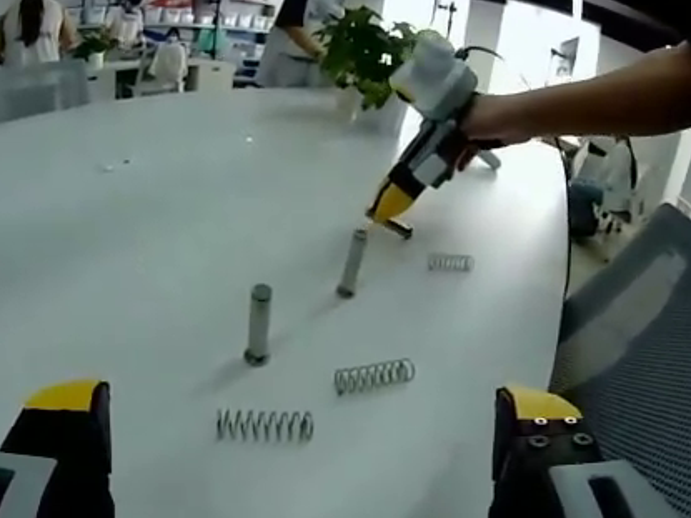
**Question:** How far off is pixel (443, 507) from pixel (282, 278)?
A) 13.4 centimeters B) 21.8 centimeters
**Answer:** B

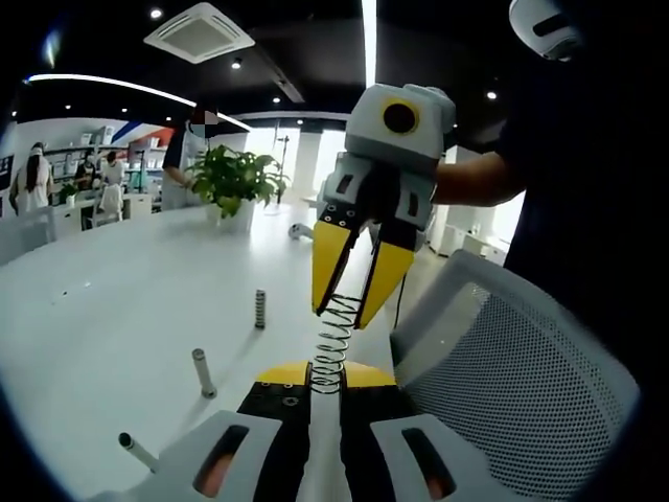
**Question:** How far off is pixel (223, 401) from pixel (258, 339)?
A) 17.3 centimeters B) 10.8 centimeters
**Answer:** B

